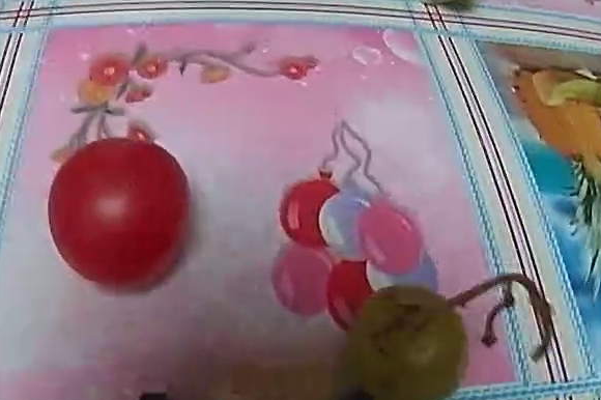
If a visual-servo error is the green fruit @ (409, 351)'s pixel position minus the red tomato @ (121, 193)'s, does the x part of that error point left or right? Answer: right
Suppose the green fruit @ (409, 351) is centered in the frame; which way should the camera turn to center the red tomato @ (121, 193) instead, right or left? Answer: left
